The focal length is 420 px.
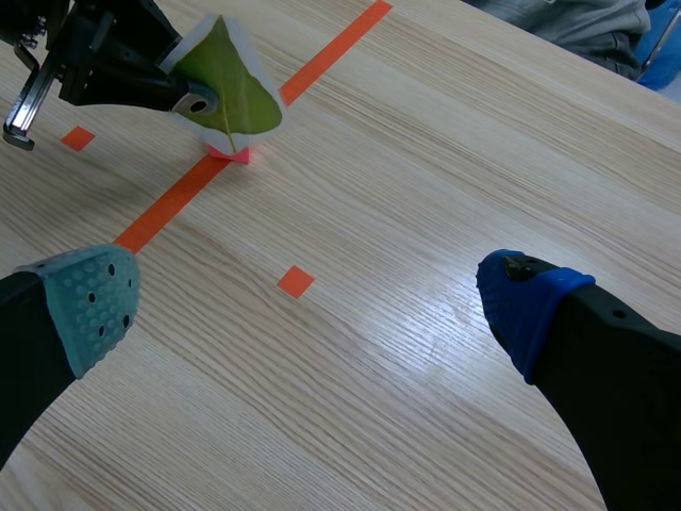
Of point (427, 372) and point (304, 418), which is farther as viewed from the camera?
point (427, 372)

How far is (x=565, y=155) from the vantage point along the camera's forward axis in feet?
1.254

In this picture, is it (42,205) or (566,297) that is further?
(42,205)

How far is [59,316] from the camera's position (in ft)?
0.285

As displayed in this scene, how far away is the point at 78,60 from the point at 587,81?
45.5 centimetres

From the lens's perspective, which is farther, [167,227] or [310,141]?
[310,141]

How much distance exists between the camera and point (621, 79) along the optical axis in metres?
0.437

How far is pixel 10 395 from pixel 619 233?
0.404m

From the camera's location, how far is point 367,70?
0.405 metres

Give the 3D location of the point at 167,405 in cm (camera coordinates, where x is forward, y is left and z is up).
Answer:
(25.6, 11.1, -9.4)

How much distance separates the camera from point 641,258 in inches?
13.43

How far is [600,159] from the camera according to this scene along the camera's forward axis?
0.385 meters

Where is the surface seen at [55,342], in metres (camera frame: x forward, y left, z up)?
(0.087, 0.062, -0.019)

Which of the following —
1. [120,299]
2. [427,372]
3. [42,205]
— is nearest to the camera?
[120,299]

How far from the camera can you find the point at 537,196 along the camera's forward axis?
0.358 meters

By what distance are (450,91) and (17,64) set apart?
0.395 m

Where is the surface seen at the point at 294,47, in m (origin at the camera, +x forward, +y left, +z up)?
(0.409, 0.052, 0.204)

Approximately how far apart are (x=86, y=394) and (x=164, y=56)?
0.710 ft

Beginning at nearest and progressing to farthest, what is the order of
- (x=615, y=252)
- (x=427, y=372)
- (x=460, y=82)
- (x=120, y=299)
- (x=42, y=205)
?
(x=120, y=299)
(x=427, y=372)
(x=42, y=205)
(x=615, y=252)
(x=460, y=82)

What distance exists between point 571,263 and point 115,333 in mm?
330

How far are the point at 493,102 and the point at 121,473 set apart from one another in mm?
420

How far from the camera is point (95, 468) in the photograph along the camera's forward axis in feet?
0.779

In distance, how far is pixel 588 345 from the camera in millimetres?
75
